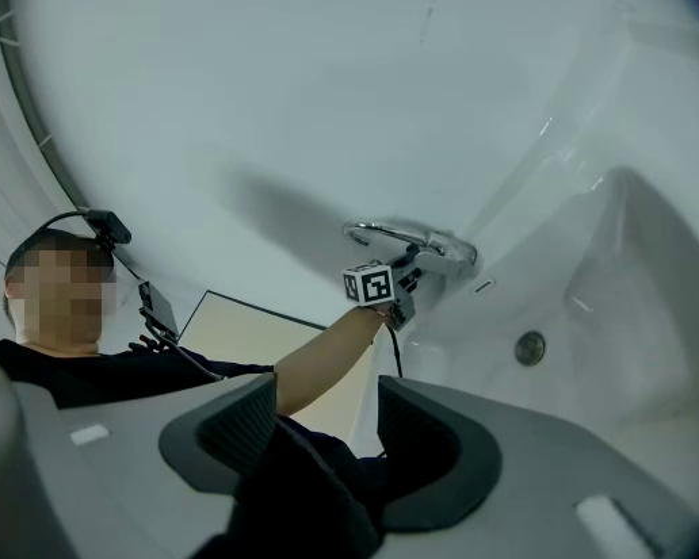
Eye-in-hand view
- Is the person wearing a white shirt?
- No, it's dark
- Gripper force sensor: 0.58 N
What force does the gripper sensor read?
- 0.58 N
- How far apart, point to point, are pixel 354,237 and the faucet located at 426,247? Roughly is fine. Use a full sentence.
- The real-world distance between pixel 354,237 and the faucet located at 426,247 is approximately 202 millimeters.
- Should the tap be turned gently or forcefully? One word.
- Gently
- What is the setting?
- At a white sink basin
